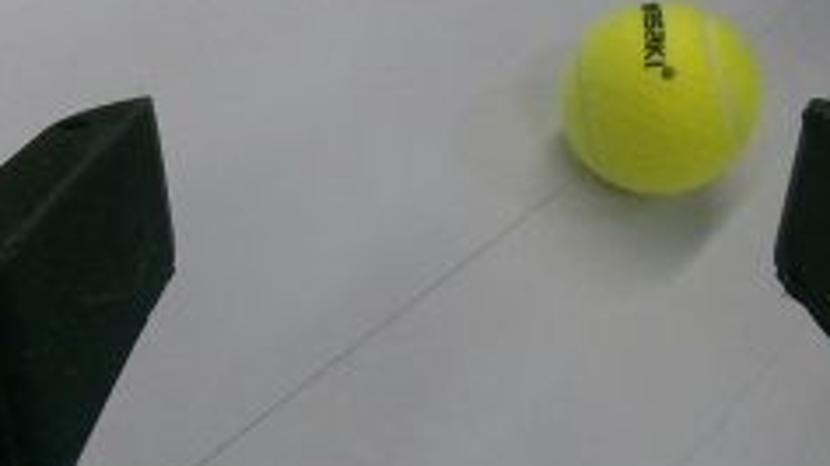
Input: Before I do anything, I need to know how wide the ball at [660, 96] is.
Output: ~6.3 centimeters.
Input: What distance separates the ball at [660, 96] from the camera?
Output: ~23.6 centimeters.
